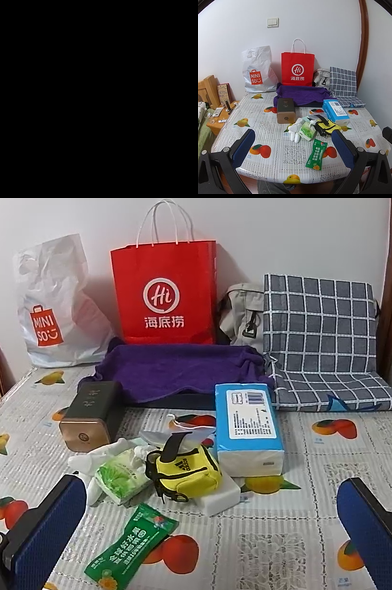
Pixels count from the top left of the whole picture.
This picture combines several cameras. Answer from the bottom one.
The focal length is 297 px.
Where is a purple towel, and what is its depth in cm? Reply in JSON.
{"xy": [182, 365], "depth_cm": 67.2}
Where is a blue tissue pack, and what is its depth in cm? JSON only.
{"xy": [247, 425], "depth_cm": 41.0}
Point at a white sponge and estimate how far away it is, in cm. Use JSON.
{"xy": [220, 494], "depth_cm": 34.0}
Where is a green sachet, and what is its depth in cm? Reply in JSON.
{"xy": [132, 540], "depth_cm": 31.7}
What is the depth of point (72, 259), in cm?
55.1
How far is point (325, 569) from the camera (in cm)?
27.5
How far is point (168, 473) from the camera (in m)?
0.350
